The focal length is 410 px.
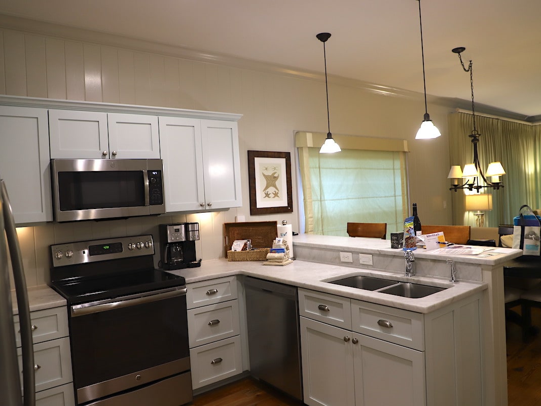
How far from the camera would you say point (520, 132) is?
7.77m

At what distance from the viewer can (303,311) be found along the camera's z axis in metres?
2.57

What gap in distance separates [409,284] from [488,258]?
475 mm

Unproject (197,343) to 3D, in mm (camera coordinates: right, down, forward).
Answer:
(-512, 984, 2883)

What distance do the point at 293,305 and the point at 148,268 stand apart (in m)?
1.25

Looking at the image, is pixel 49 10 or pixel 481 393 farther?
pixel 49 10

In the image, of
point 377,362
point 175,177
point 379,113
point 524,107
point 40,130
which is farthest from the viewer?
point 524,107

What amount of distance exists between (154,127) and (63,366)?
5.41ft

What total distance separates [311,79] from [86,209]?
2.72m

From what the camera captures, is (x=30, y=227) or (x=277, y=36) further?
(x=277, y=36)

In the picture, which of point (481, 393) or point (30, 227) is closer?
point (481, 393)

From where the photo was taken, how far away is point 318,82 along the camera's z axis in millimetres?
4450

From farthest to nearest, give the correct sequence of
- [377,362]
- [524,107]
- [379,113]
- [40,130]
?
[524,107]
[379,113]
[40,130]
[377,362]

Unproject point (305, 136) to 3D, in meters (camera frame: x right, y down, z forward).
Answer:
(0.36, -0.69, 4.23)

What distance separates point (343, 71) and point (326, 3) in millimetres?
1620

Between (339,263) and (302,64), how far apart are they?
2089 millimetres

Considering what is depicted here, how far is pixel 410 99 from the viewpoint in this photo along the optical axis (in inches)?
214

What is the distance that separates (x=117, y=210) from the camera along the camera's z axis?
280 centimetres

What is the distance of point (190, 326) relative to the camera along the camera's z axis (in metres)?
2.85

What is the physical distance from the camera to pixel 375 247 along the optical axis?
2.82 meters

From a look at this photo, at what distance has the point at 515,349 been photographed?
342 centimetres

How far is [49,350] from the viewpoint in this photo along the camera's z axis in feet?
7.69

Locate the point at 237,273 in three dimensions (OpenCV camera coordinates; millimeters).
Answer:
(-251, 533, 3086)
